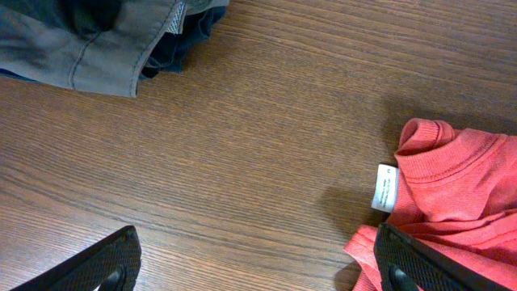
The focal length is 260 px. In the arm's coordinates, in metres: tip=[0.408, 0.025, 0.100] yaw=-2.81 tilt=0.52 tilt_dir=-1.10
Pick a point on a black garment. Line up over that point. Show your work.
Black garment: at (83, 16)
Going straight down, the gripper lands at: (269, 198)
Error right in the image ≈ -0.099 m
Error up in the image ≈ 0.106 m
Image right, in the arm's axes = (cos(yaw), sin(yaw)) = (cos(-2.81), sin(-2.81)) = (-0.946, -0.326)
Image up, in the arm's axes = (-sin(yaw), cos(yaw)) = (0.326, -0.946)
Move = error right × image right + error up × image up = -0.099 × (-0.946, -0.326) + 0.106 × (0.326, -0.946) = (0.128, -0.068) m
Goal = tip + move = (0.408, 0.025) + (0.128, -0.068) = (0.536, -0.043) m
Distance to move = √(0.128² + (-0.068)²) = 0.145 m
Lined up to begin with (within 0.02 m)? 0.145 ≥ 0.02, so no
